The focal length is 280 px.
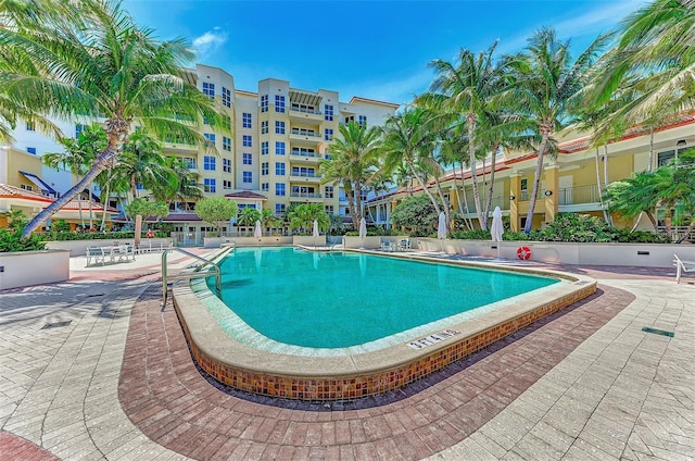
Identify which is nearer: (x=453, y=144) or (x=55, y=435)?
(x=55, y=435)

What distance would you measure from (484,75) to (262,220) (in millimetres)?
22581

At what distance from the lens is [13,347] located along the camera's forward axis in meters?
4.06

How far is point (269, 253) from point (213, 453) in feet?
62.5

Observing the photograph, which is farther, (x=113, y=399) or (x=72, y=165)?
(x=72, y=165)

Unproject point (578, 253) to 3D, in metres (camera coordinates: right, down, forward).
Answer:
(10.51, 1.06, 12.89)

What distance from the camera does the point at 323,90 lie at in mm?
38125

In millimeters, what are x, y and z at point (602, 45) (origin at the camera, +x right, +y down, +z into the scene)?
(12948, -9414, 14391)

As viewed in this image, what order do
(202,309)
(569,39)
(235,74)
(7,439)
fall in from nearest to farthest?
(7,439), (202,309), (569,39), (235,74)

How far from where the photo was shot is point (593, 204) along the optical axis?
1723cm

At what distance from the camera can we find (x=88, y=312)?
5.71 metres

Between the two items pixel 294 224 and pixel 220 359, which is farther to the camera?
pixel 294 224

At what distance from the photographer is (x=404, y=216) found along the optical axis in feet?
79.3

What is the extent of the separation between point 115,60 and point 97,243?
15.8m

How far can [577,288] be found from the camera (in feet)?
21.2

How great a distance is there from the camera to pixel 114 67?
33.4 feet

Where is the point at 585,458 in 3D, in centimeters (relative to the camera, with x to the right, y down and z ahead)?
(176, 168, 209)

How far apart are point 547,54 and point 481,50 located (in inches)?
142

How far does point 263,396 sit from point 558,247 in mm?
15148

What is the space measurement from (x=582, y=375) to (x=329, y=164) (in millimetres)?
26534

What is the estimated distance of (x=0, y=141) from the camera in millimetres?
11812

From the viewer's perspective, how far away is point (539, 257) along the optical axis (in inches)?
549

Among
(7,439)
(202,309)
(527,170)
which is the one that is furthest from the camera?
(527,170)
